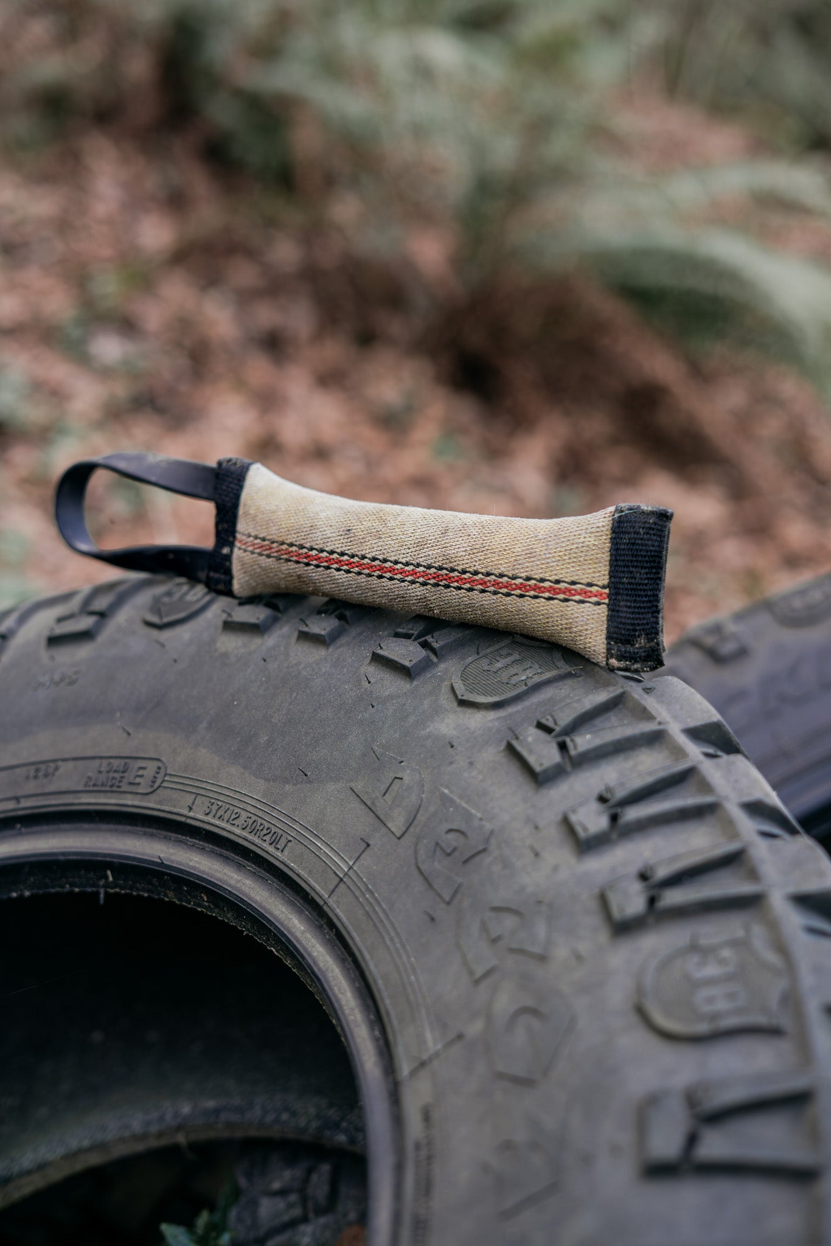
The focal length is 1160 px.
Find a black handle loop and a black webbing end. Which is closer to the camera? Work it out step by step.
Black handle loop: pixel (147, 475), depth ≈ 77.2 cm
Black webbing end: pixel (637, 587), depth ≈ 62.1 cm
Compare the depths: 62.1 < 77.2
Answer: black webbing end
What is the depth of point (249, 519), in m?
0.736
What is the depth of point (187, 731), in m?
0.695
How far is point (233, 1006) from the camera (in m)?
0.879
